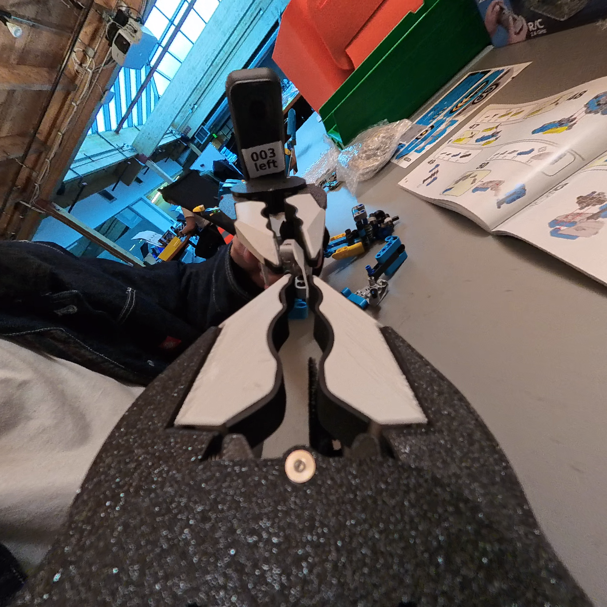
Q: Measured from the camera, is the point at (x=412, y=295) farther than the green tray at (x=394, y=82)? Yes or no?
A: no
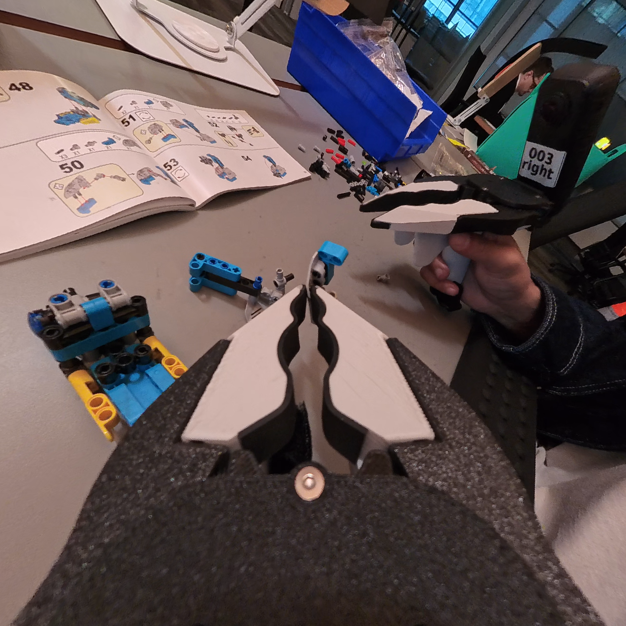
Q: Measured from the camera, is the point at (x=596, y=323) farther than the open instruction booklet at (x=118, y=162)? Yes or no?
A: yes
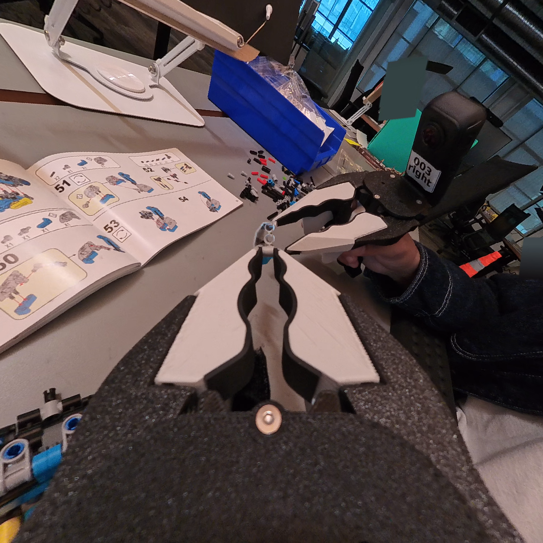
Q: Measured from the camera, is the point at (x=480, y=312) farther than the point at (x=233, y=524)? Yes or no?
A: yes
